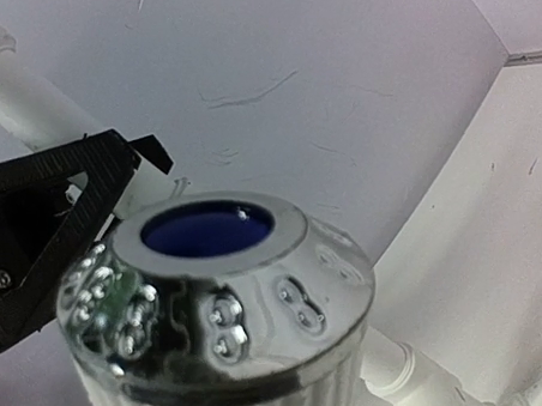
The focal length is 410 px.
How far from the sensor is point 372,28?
52.2cm

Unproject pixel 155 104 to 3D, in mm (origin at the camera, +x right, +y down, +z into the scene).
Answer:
(-135, -115, 463)

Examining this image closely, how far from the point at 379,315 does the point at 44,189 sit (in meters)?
0.444

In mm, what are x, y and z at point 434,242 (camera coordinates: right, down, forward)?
(207, 52, 496)

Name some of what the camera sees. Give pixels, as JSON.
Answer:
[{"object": "water faucet", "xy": [210, 285]}]

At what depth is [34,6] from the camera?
394 mm

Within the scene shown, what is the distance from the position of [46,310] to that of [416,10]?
596 millimetres

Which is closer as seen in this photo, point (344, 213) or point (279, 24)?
point (279, 24)

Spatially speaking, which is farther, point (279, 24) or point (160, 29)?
point (279, 24)

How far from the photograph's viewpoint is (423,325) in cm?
42.9

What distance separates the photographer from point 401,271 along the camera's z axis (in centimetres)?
51.5

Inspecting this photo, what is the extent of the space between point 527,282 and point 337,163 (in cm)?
28.3

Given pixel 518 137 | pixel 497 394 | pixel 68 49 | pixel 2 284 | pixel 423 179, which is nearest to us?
pixel 2 284

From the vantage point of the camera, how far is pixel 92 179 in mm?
128

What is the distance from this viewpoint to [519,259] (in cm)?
37.5

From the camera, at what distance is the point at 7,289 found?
123 mm

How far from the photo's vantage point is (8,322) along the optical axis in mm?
121

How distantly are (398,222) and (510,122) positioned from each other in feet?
0.707
